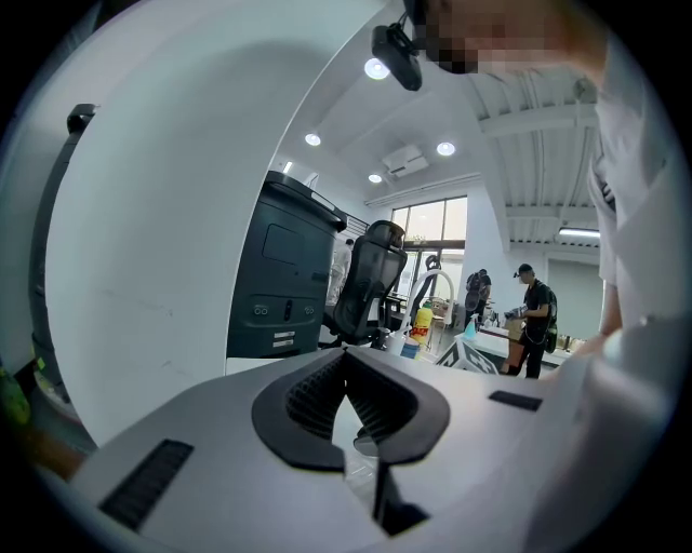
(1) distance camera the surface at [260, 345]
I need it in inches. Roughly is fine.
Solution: 21 inches
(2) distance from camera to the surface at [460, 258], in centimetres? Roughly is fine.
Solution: 446 centimetres
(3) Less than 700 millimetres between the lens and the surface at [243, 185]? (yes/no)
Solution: yes
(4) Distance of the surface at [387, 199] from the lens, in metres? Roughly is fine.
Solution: 6.56 metres
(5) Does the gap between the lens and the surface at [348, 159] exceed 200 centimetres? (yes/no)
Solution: yes
